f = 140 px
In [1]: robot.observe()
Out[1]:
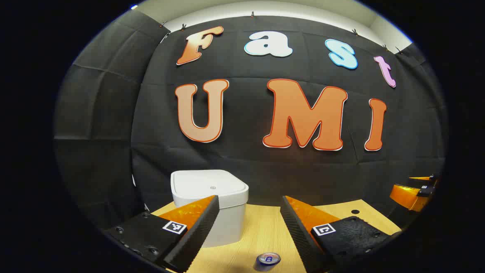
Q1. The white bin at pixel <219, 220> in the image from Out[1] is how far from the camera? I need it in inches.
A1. 12.2 inches

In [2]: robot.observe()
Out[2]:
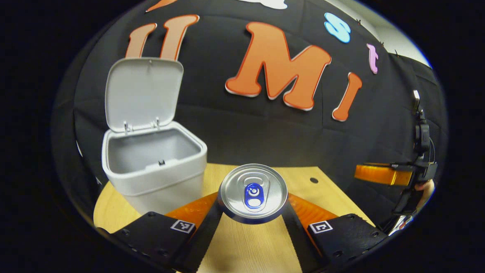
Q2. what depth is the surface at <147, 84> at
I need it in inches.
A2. 9.8 inches

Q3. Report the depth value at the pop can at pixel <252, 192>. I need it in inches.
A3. 4.2 inches

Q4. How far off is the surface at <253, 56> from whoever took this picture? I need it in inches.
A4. 13.6 inches

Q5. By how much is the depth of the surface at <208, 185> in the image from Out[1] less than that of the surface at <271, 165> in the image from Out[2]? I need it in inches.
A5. 13.7 inches

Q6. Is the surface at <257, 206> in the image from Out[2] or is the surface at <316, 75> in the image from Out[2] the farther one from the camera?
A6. the surface at <316, 75> in the image from Out[2]

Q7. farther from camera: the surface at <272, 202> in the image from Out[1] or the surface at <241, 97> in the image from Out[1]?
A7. the surface at <272, 202> in the image from Out[1]

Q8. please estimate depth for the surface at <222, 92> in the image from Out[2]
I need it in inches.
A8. 16.4 inches

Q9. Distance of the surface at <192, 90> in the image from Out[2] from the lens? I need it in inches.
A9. 15.5 inches

